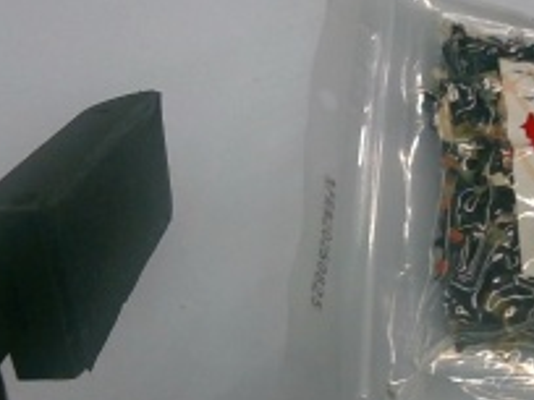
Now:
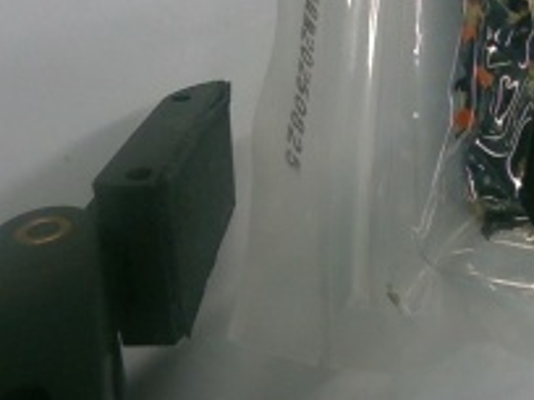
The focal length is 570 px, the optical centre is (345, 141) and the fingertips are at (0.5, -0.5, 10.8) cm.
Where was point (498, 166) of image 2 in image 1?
[468, 298]
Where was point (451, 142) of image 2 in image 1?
[431, 284]
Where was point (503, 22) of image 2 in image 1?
[471, 194]
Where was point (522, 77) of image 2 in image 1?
[485, 231]
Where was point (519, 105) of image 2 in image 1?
[483, 252]
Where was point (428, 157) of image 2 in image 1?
[414, 296]
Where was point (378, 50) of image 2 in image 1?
[377, 227]
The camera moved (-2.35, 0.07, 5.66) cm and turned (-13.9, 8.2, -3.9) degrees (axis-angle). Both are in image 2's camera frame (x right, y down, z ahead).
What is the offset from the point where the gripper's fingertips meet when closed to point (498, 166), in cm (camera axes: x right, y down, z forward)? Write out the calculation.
Same point in image 1: (468, 298)
Lens distortion: small
Without the rotation = (468, 298) rotated by (13.9, -8.2, 3.9) degrees = (376, 159)
Parallax in x = 376 - 498 = -122 px
Pixels from centre = 376 - 345 = 31 px
Depth = (focal length * move right - pixels from centre * move ahead) / parallax = (570 * (-2.35) - 31 * 5.66) / (-122) = (-1339.5 - 175.46) / (-122) = -1514.96 / (-122) = 12.4 cm
Right of the camera = (x - centre x) * depth / focal length = (498 - 345) * 12.4 / 570 = 3.3 cm
Down from the camera = (y - centre y) * depth / focal length = (166 - 141) * 12.4 / 570 = 0.5 cm
Offset = (right, down, depth) - fingertips = (3.3, 0.5, 12.4) - (0.5, -0.5, 10.8) = (2.8, 1.0, 1.6) cm
Between the fingers? maybe
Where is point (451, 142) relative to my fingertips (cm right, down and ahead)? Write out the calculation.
Same point in image 1: (431, 284)
Lens distortion: small
Without the rotation = (431, 284) rotated by (13.9, -8.2, 3.9) degrees = (342, 145)
Parallax in x = 342 - 451 = -109 px
Pixels from centre = 342 - 345 = -3 px
Depth = (focal length * move right - pixels from centre * move ahead) / parallax = (570 * (-2.35) - (-3) * 5.66) / (-109) = (-1339.5 - (-16.98)) / (-109) = -1322.52 / (-109) = 12.1 cm
Right of the camera = (x - centre x) * depth / focal length = (451 - 345) * 12.1 / 570 = 2.3 cm
Down from the camera = (y - centre y) * depth / focal length = (142 - 141) * 12.1 / 570 = 0.0 cm
Offset = (right, down, depth) - fingertips = (2.3, 0.0, 12.1) - (0.5, -0.5, 10.8) = (1.8, 0.5, 1.3) cm
Between the fingers? maybe
